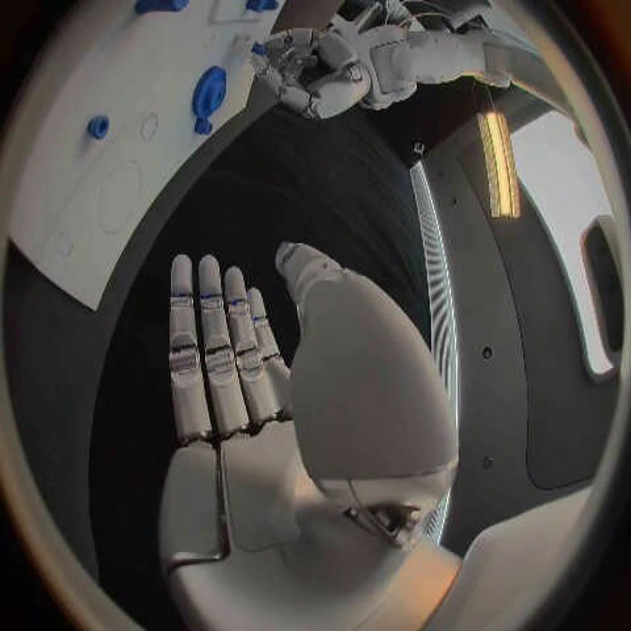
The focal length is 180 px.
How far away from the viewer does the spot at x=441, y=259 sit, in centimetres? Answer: 175.7 cm.
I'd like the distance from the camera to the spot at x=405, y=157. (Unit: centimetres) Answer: 238.1 cm.
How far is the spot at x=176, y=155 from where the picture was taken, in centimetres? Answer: 15.4 cm.
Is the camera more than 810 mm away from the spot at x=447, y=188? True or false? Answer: True.
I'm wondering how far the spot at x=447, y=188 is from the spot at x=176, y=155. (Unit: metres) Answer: 2.931 m.
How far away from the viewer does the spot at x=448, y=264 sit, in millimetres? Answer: 1686 mm.
